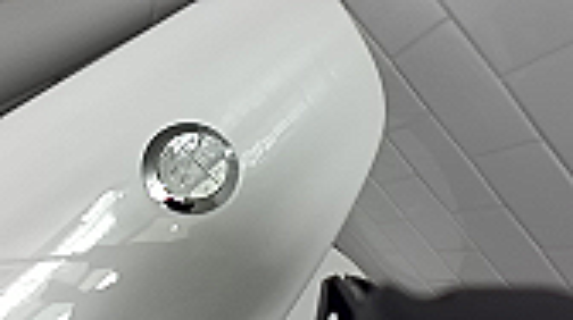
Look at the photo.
1. Camera-to-point [547, 25] range? Give it in centimetres. Tell me briefly.
Estimated at 24.4 cm.
2. How far off is point [482, 56] from whoever took this picture? Give it in centimetres. Tell me briefly.
Approximately 28.5 cm.
3. Could you estimate how far point [468, 171] is from the camera? Give it in centimetres. Tell me briefly.
About 36.5 cm.
4. Depth of point [366, 25] from the viewer? Give it in centimetres. Tell me briefly.
I'd say 33.5 cm.
5. Depth estimate for point [407, 199], please. Give it in centimetres. Tell me briefly.
I'd estimate 46.0 cm.
6. what depth is point [424, 59] at
Give it in centimetres. Tell me briefly.
31.9 cm.
